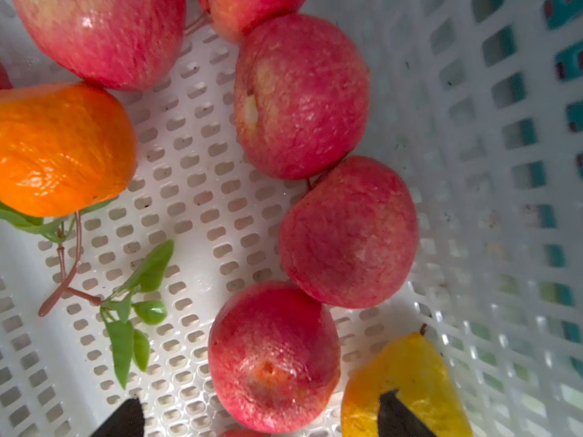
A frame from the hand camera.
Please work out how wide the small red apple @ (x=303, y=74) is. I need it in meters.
approx. 0.050 meters
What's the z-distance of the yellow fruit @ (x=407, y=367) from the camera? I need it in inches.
approx. 4.9 inches
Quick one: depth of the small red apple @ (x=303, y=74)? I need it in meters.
approx. 0.090 meters
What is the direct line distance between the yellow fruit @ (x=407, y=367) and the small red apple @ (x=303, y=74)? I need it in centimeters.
approx. 11.9 centimeters
